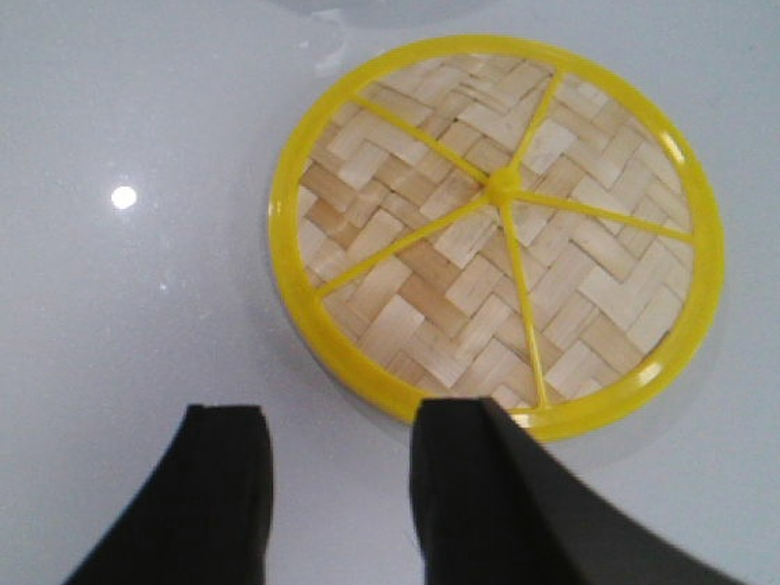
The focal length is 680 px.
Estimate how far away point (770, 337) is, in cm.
33.5
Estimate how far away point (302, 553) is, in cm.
30.0
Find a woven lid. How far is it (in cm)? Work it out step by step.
Location: (493, 220)
Edge pixels: (270, 204), (722, 264)
Apparent size = √((722 − 270)² + (264 − 204)²) = 456 px
Real size ≈ 21.9 cm
Distance = focal length × real size ÷ apparent size = 680 × 21.9 ÷ 456 = 32.7 cm
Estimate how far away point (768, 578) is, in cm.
29.7
